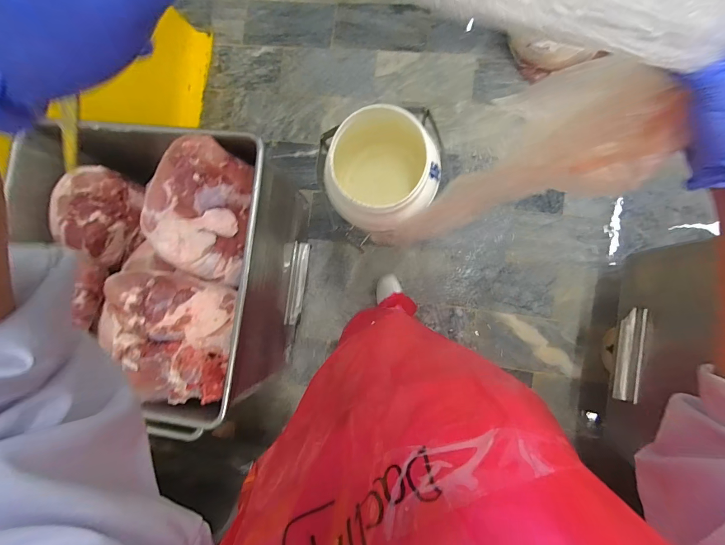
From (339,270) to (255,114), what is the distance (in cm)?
80.2

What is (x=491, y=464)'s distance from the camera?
171 millimetres

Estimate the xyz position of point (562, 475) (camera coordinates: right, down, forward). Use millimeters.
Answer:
(95, 96, 161)

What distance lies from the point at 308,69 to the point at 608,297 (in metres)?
1.50

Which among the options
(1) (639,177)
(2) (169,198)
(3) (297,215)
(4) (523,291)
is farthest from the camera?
(4) (523,291)

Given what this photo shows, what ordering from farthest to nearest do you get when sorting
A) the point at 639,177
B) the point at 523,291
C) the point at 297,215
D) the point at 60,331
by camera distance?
the point at 523,291 > the point at 297,215 > the point at 639,177 > the point at 60,331

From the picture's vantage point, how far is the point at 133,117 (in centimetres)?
150.5

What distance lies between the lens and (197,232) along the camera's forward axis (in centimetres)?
77.9

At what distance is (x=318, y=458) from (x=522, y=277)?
1288 millimetres

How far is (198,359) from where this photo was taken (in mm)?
767

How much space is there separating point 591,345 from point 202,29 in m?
2.12

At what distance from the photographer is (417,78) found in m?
1.34

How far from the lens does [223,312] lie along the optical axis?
2.587ft

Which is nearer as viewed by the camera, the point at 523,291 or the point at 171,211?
the point at 171,211

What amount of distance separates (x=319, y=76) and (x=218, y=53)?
0.51 meters

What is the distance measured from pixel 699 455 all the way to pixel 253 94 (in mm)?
1721

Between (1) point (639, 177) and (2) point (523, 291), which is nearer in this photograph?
(1) point (639, 177)

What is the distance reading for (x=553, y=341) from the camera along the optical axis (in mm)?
1301

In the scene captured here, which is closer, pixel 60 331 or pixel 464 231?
pixel 60 331

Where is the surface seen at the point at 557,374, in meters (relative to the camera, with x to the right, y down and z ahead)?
(0.740, 0.385, 1.291)

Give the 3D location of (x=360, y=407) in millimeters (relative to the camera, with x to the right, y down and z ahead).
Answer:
(-2, 109, 276)

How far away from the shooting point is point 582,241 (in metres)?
1.32

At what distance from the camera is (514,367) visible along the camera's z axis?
1321mm
